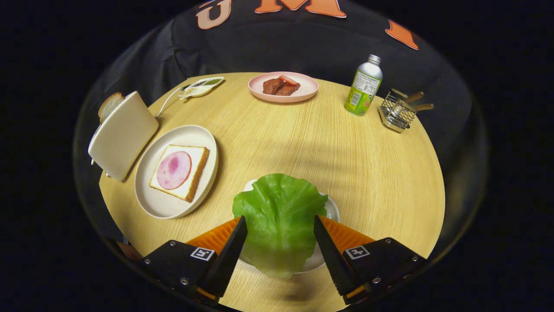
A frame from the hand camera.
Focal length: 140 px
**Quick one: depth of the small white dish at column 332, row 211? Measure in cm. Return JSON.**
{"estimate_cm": 17.7}

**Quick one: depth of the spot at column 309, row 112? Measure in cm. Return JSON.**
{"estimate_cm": 31.2}

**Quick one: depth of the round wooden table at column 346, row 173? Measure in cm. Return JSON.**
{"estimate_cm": 22.7}

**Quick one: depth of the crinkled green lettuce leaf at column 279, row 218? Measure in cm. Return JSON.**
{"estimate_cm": 13.2}

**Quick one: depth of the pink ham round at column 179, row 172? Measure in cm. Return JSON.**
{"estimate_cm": 19.3}

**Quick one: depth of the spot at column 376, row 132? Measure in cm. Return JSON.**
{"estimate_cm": 28.0}

